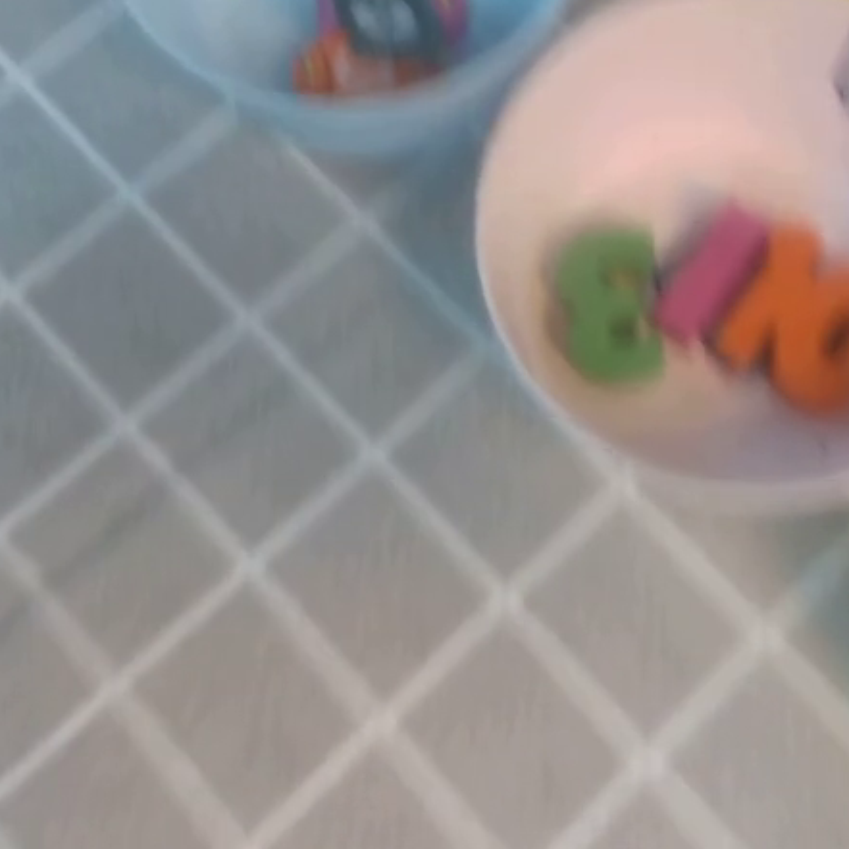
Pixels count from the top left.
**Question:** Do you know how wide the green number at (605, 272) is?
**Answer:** 0.8 inches

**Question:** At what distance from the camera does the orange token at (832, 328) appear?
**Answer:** 11.3 inches

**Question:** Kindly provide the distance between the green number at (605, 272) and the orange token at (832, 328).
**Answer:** 2.3 inches

